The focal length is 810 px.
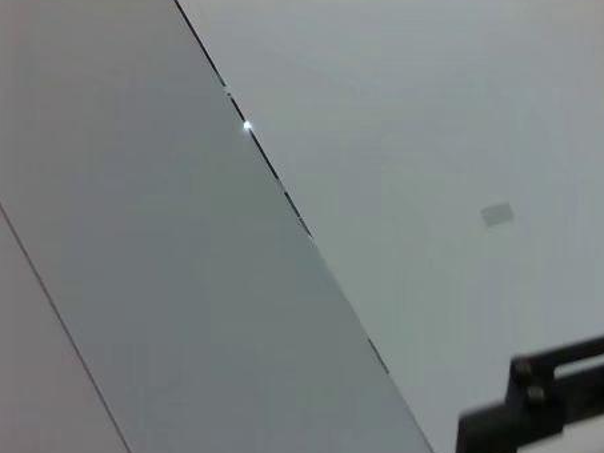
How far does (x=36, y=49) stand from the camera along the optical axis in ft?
2.203

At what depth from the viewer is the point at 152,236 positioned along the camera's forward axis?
689mm

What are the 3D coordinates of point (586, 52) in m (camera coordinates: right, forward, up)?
(0.264, 0.771, 0.162)

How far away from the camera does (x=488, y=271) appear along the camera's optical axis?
0.833 m

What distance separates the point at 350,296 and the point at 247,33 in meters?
0.308

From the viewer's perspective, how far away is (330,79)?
865mm

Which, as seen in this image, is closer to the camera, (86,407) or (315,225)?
(86,407)

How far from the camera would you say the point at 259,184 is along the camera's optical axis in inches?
34.00

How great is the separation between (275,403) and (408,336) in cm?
21.6

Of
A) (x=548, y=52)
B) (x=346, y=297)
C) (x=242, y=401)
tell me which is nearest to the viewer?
(x=242, y=401)

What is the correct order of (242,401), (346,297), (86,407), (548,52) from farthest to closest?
1. (346,297)
2. (548,52)
3. (242,401)
4. (86,407)

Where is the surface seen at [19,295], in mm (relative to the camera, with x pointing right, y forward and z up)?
(-190, 545, -46)

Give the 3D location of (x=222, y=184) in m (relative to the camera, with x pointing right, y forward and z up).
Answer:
(-0.080, 0.808, 0.042)

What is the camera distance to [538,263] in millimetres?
815

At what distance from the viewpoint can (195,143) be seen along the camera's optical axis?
804 mm

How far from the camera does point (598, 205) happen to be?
787 mm

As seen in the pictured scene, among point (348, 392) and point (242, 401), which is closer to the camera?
point (242, 401)

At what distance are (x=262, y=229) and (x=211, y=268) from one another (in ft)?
0.360

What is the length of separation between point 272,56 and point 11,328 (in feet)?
1.504

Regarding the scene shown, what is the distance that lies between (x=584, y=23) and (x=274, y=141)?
1.093ft

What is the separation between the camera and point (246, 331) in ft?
2.393

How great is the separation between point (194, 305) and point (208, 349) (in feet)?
0.132

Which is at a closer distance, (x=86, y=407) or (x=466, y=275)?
(x=86, y=407)
